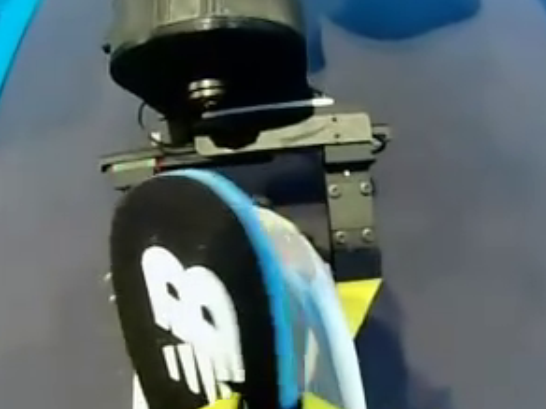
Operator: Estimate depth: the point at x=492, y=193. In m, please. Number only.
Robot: 0.231
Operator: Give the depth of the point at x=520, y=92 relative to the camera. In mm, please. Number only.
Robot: 258
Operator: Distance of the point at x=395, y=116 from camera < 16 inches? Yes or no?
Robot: yes
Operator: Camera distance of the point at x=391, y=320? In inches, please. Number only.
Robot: 8.3
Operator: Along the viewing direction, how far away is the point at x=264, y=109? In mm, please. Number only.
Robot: 165
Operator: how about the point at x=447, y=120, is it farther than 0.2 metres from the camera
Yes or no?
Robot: yes
